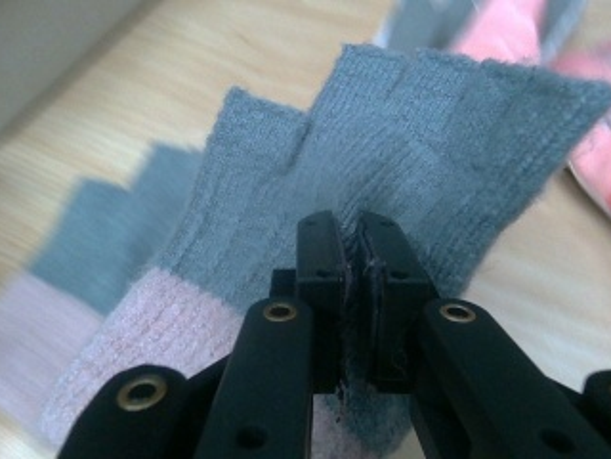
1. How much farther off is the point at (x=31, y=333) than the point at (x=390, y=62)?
0.068 m
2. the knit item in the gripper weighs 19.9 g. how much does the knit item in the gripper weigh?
19.9 g
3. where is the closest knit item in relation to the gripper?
between the gripper's jaws
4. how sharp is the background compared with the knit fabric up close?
the background is blurry while the close fabric is fairly clear.
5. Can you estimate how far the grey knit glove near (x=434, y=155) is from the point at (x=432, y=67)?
0.029 m
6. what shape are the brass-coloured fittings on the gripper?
round, like rings
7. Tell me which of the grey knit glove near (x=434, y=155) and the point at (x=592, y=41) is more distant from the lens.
the point at (x=592, y=41)
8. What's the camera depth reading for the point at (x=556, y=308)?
0.194 m
